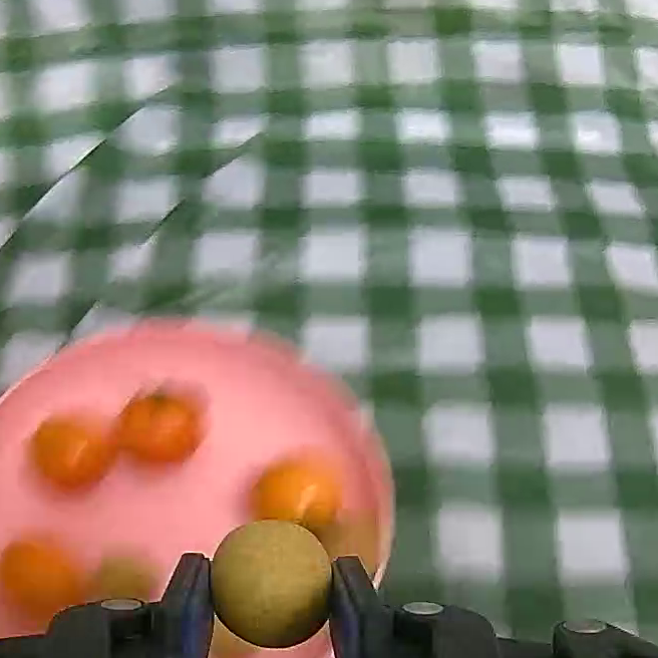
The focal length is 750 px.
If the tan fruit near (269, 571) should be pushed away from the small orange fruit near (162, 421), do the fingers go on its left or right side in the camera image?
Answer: left
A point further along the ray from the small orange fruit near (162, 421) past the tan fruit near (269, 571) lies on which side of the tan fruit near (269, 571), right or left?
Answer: right
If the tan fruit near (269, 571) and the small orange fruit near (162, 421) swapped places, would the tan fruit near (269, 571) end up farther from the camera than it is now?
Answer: yes
